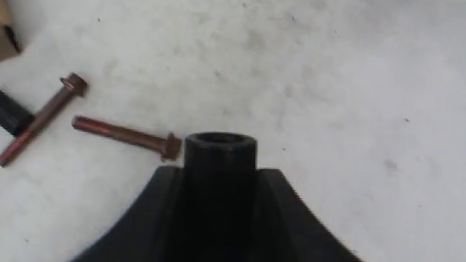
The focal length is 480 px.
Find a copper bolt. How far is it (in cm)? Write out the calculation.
Position in the image: (76, 86)
Edges: (3, 151), (81, 79)
Size in pixels = √((81 - 3)² + (151 - 79)²) = 106 px
Actual size ≈ 7.1 cm
Depth = focal length · actual size / size in pixels = 480 · 7.1 / 106 = 32.2 cm
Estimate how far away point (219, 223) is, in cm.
10.8
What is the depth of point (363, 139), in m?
0.35
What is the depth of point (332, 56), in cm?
37.8
